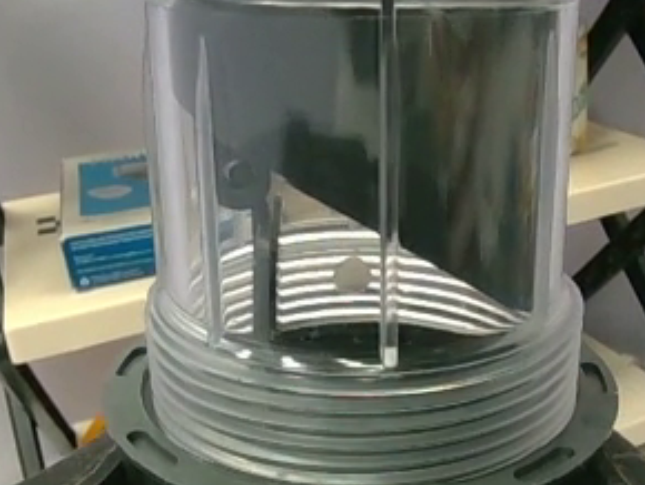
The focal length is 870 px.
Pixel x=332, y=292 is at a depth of 9.9 cm.
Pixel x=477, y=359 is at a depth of 10.1 cm.
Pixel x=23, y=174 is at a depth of 70.9 cm.
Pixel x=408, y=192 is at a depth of 9.7 cm.
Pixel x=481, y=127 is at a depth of 9.7 cm.
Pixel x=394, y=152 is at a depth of 9.5 cm.
